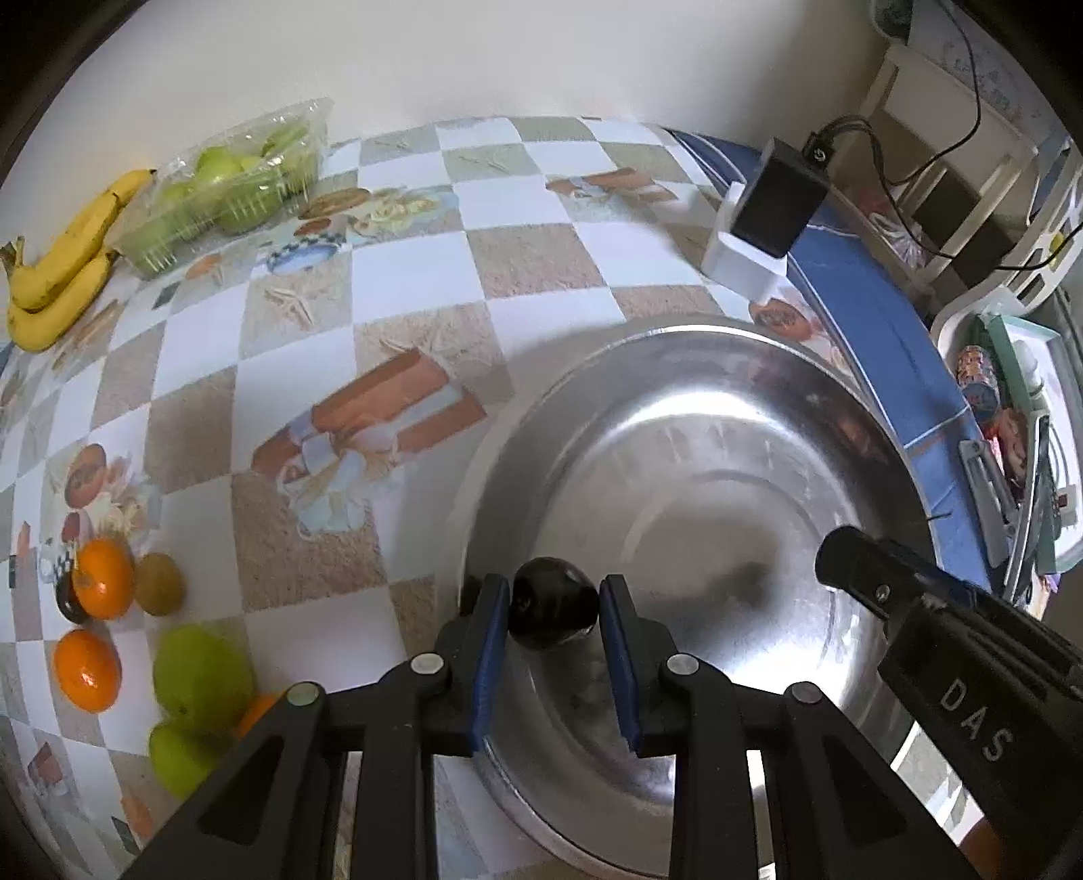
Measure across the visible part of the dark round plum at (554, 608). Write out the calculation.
Physical size ≈ 2.7 cm
Opposite edges: (549, 647), (561, 558)
Size in the image = √((561 − 549)² + (647 − 558)²) = 90 px
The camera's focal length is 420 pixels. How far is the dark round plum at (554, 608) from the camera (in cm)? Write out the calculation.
Distance from the camera = focal length × physical size ÷ size in the image = 420 × 2.7 ÷ 90 = 12.6 cm
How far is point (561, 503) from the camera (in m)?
0.16
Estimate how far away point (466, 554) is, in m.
0.13
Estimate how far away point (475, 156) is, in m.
0.25
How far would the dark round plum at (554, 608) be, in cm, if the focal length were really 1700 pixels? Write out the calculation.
Distance from the camera = focal length × physical size ÷ size in the image = 1700 × 2.7 ÷ 90 = 51.0 cm
